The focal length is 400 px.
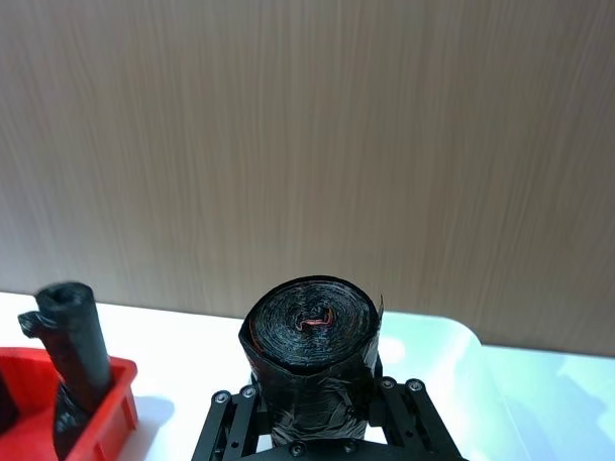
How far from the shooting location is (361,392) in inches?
5.00

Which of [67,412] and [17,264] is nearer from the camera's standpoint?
[67,412]

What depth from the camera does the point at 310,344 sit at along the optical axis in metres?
0.118

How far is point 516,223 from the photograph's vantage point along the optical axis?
0.433 m

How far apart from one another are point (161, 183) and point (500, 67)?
0.378m

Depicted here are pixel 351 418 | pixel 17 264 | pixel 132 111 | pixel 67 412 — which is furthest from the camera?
pixel 17 264

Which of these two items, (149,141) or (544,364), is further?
(544,364)

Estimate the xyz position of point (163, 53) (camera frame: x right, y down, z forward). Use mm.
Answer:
(-146, -179, 402)

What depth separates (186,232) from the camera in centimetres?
49.7

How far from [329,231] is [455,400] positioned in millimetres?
220

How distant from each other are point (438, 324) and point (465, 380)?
5.5 cm

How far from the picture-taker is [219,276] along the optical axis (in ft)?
1.714

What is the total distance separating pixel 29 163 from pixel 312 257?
1.198 feet

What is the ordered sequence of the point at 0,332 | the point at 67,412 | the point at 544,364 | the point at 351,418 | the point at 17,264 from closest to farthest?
the point at 351,418
the point at 67,412
the point at 544,364
the point at 0,332
the point at 17,264

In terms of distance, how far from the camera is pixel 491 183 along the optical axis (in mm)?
416

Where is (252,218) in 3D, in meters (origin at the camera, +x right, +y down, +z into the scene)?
(-0.065, -0.014, 0.475)

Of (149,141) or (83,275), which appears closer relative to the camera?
(149,141)

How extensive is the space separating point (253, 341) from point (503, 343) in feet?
1.588

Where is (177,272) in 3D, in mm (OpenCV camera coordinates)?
(-174, 57, 528)

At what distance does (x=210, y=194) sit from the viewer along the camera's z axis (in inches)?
18.42

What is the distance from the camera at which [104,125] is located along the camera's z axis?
1.466 feet

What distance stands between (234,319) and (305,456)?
1.494 ft

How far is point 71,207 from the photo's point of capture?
50.4cm
